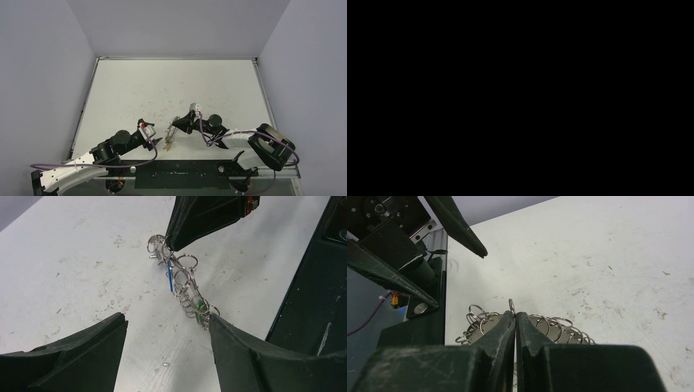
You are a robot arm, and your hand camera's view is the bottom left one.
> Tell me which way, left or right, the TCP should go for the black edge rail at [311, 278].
Right.
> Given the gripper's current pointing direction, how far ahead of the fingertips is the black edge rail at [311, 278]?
131 millimeters.
